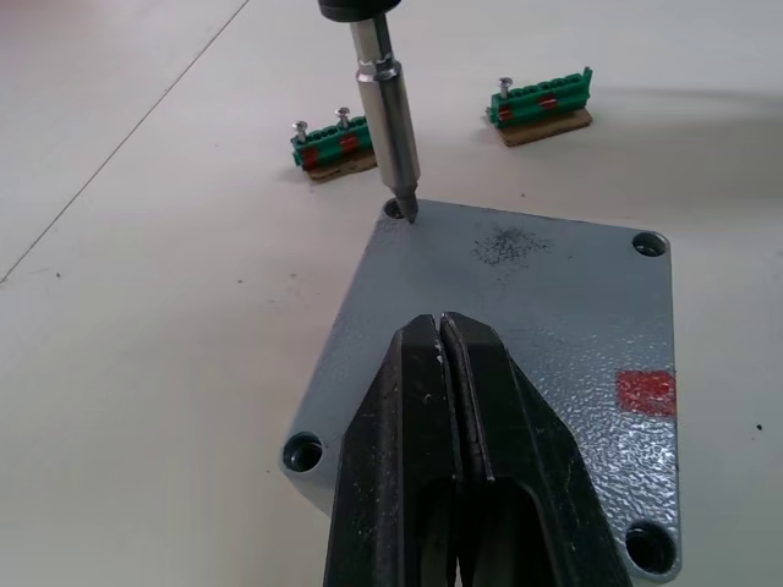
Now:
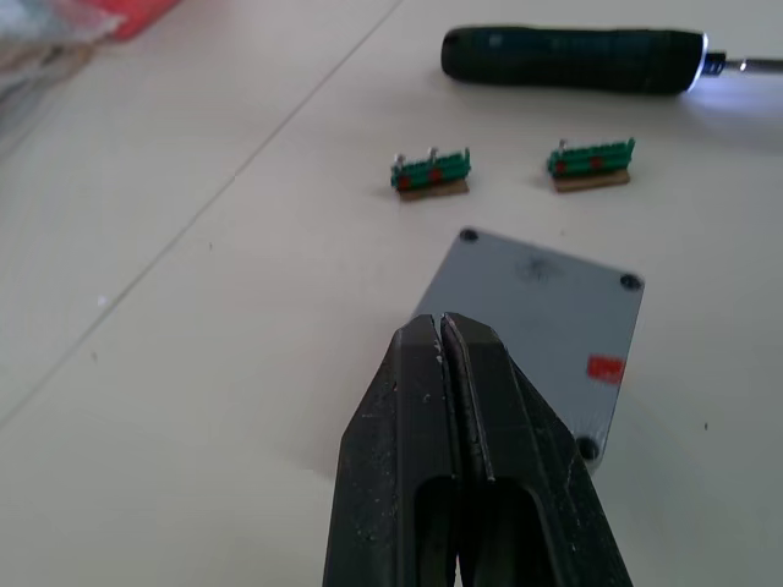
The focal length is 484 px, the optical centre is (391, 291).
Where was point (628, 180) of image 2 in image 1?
[590, 121]
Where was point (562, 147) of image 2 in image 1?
[504, 88]
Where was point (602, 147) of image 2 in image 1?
[553, 82]
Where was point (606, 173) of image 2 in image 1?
[561, 115]
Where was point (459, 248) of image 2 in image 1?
[388, 229]
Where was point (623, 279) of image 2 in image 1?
[636, 243]
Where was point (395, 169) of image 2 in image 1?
[297, 140]
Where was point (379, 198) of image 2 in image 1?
[283, 181]
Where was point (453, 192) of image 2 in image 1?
[376, 163]
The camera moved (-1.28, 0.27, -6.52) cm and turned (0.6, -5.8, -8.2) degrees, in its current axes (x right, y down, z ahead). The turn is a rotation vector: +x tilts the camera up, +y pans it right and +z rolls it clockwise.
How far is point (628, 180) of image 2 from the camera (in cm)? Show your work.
Same point in image 1: (590, 121)
Lens distortion: small
Without the rotation = (590, 121) rotated by (-0.6, 5.8, 8.2) degrees = (673, 153)
Disparity in x = 673 − 628 = 45 px
Pixels from centre = 673 − 391 = 282 px
Depth = (focal length × move right − pixels from centre × move ahead) / disparity = (484 × (-1.28) − 282 × (-6.52)) / 45 = (-619.52 − (-1838.64)) / 45 = 1219.12 / 45 = 27.1 cm
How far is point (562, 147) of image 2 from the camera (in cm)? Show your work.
Same point in image 1: (504, 88)
Lens distortion: small
Without the rotation = (504, 88) rotated by (-0.6, 5.8, 8.2) degrees = (585, 110)
Disparity in y = 110 − 147 = -37 px
Pixels from centre = 110 − 291 = -181 px
Depth = (focal length × move down − pixels from centre × move ahead) / disparity = (484 × 0.27 − (-181) × (-6.52)) / (-37) = (130.68 − 1180.12) / (-37) = -1049.44 / (-37) = 28.4 cm
